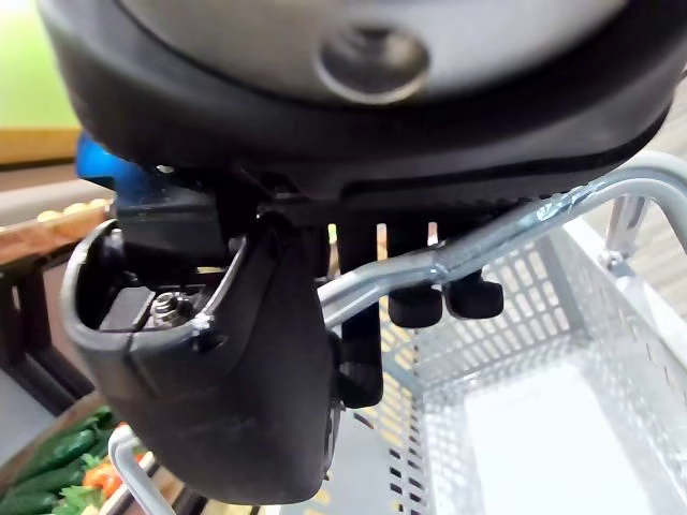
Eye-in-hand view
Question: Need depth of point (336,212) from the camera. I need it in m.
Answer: 0.083 m

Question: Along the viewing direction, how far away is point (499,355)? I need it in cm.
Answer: 36.5 cm

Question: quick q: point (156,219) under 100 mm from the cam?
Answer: yes

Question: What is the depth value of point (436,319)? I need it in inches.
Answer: 5.2 in

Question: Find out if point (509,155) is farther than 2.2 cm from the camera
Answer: yes

